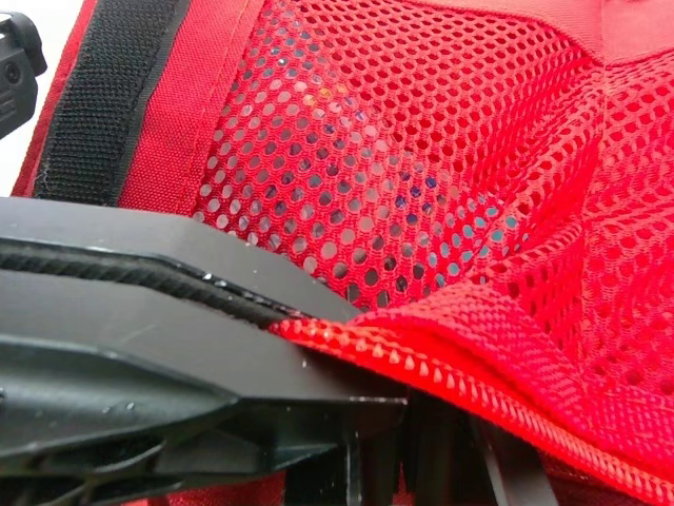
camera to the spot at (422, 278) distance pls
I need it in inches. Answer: approx. 3.6 in
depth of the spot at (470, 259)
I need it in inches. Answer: approx. 3.8 in
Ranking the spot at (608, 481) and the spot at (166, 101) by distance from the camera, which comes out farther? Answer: the spot at (166, 101)
